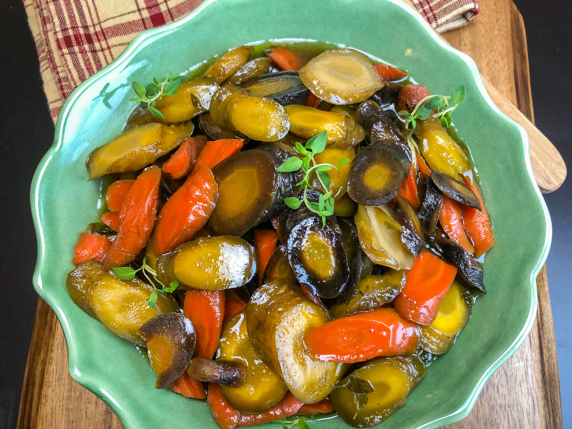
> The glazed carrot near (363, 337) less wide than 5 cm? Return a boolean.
true
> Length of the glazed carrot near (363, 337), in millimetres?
52 mm
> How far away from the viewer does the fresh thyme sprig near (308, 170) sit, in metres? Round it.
0.25 m
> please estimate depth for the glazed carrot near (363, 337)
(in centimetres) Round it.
25 cm
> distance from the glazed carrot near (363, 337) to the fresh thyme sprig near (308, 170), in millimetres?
80 mm
